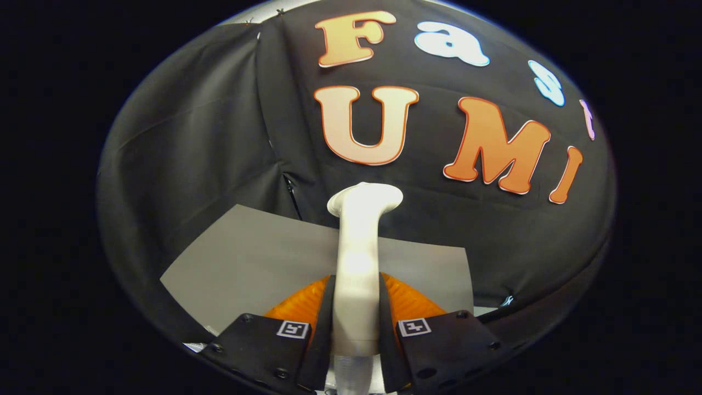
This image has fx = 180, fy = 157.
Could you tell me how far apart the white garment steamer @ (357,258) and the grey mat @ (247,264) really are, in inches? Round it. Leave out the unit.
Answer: 9
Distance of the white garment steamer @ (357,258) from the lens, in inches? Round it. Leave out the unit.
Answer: 5
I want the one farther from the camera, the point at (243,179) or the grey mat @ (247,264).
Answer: point at (243,179)
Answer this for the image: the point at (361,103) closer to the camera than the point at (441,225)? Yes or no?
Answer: yes
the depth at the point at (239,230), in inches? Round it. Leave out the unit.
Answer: 13
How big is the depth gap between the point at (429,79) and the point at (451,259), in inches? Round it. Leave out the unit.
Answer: 5
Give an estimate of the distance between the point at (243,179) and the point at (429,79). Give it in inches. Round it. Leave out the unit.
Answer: 32
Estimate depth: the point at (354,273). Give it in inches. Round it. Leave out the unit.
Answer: 5
